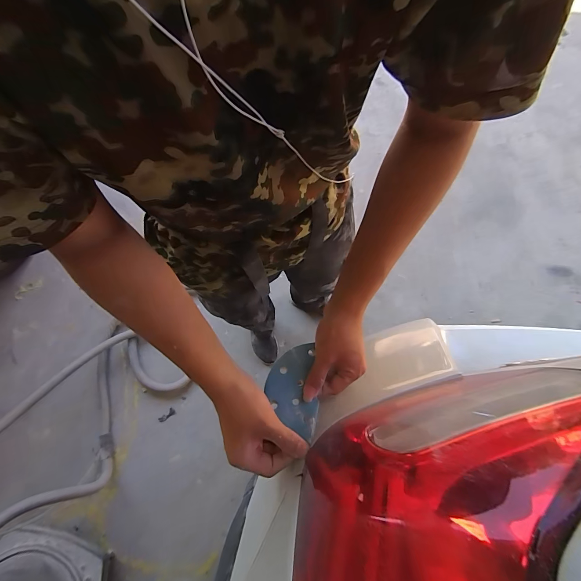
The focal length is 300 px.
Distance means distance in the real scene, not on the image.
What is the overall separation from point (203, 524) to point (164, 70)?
1172mm

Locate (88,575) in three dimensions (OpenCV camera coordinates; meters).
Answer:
(-0.589, 0.830, 0.871)

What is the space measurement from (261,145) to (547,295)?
5.003ft

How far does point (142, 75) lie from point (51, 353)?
1359 mm

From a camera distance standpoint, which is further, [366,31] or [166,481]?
[166,481]

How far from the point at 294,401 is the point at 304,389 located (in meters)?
0.020

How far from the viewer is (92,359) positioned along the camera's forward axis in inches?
44.93

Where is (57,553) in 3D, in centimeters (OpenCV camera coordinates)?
(-68.4, 77.5, 88.0)

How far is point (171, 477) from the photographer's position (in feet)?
3.353

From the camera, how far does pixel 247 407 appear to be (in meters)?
0.336

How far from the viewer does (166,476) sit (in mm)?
1025

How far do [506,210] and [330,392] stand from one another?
5.226 ft

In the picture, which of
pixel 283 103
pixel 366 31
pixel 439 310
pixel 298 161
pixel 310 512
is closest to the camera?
pixel 366 31

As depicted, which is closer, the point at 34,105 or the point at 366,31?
the point at 34,105

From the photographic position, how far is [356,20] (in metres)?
0.205

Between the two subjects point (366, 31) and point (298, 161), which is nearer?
point (366, 31)

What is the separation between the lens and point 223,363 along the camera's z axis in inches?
13.66

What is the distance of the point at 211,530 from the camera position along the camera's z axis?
939mm

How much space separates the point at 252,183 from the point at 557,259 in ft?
5.361

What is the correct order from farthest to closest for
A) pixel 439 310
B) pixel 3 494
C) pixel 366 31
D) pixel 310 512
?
pixel 439 310 → pixel 3 494 → pixel 310 512 → pixel 366 31

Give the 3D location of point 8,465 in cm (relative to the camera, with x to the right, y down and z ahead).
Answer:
(-95.1, 59.1, 100.9)

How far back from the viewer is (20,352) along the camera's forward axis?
118.9 centimetres

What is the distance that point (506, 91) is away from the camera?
247 mm
